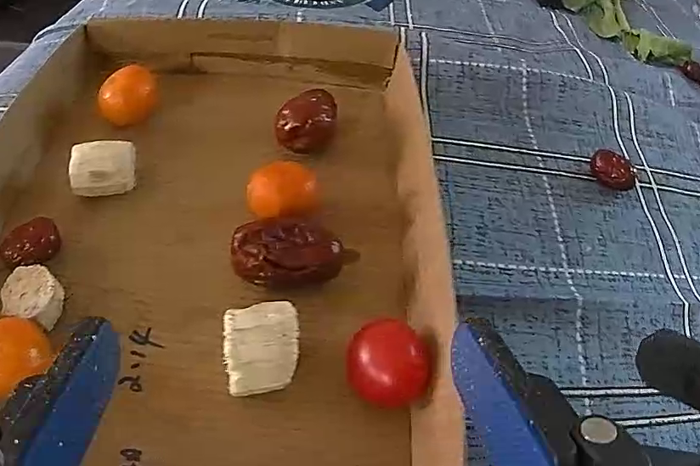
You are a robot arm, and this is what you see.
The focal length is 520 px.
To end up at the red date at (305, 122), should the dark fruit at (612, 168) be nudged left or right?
left
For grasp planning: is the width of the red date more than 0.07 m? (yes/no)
no
